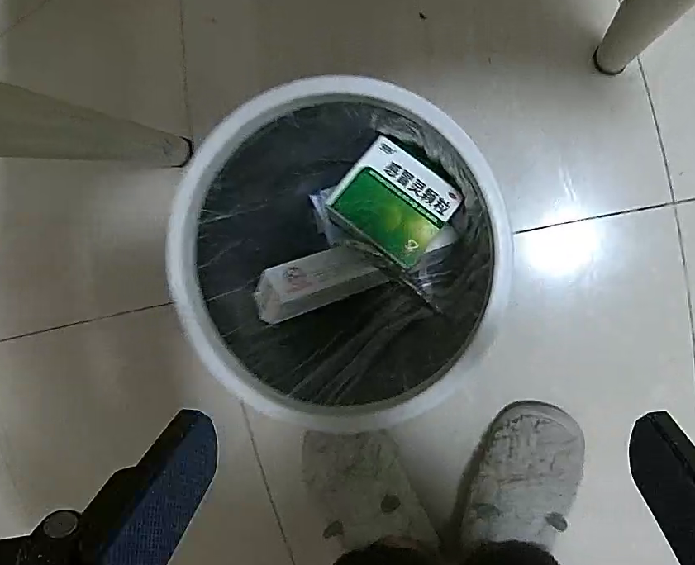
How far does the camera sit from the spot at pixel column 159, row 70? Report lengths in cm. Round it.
Its depth is about 67 cm.
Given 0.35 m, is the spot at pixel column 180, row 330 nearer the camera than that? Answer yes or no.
No
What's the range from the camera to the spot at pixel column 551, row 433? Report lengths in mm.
Maybe 540 mm.
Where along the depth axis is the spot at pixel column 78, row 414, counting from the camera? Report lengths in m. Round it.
0.74 m, roughly.
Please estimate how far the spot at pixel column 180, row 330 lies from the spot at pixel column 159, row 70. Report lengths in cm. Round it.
Approximately 37 cm.
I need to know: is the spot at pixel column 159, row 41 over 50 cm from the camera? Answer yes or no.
Yes
